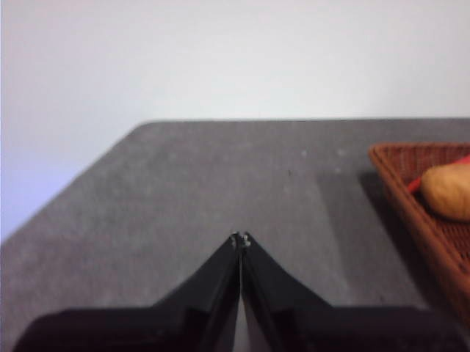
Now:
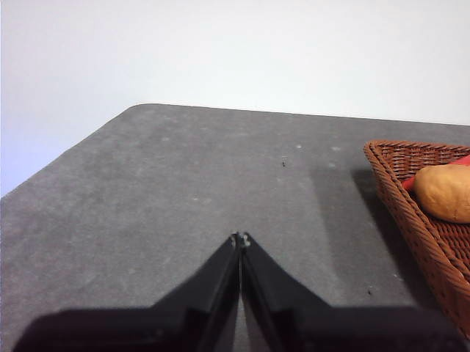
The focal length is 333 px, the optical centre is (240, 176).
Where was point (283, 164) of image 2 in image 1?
[289, 173]
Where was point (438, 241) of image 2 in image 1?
[445, 244]
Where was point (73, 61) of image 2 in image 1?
[79, 86]
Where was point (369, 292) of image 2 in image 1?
[381, 298]
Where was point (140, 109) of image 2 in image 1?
[146, 127]
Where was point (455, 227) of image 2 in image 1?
[465, 227]
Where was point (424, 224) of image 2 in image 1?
[431, 227]
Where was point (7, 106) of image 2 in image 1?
[19, 134]
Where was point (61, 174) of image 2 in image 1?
[74, 199]
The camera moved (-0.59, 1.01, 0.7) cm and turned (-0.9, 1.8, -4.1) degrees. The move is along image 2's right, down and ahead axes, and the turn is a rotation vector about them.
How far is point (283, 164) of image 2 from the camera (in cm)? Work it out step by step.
Same point in image 1: (289, 173)
Lens distortion: small
With the camera's turn undone = (289, 173) rotated by (0.9, -1.8, 4.1) degrees = (279, 171)
Parallax in y = 171 - 164 = 7 px, too small to triangulate
Estimated depth ≈ 51.5 cm
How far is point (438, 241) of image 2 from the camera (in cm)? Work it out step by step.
Same point in image 1: (445, 244)
Lens distortion: small
With the camera's turn undone = (445, 244) rotated by (0.9, -1.8, 4.1) degrees = (425, 251)
Parallax in x = 425 - 438 = -13 px
Pixels from centre = 425 - 240 = 185 px
Depth = (focal length * move right - pixels from centre * move ahead) / parallax = (333 * (-0.59) - 185 * 0.7) / (-13) = (-196.47 - 129.5) / (-13) = -325.97 / (-13) = 25.1 cm
